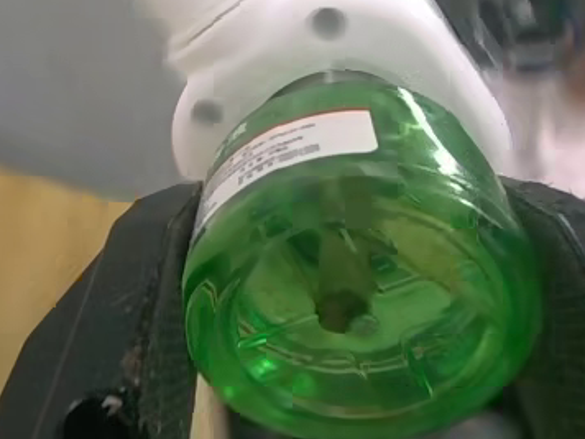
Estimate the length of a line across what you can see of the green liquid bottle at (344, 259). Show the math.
Real size ≈ 4.0 cm
Opposite edges: (188, 259), (533, 259)
Size in pixels = 533 - 188 = 345 px
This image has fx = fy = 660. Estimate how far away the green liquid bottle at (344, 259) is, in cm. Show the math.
Distance from the camera = focal length · real size / size in pixels = 660 · 4.0 / 345 = 7.7 cm
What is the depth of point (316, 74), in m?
0.098
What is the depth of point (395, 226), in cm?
7.2
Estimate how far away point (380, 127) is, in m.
0.080
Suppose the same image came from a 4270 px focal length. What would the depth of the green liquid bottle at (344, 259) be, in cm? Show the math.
Distance from the camera = focal length · real size / size in pixels = 4270 · 4.0 / 345 = 49.5 cm
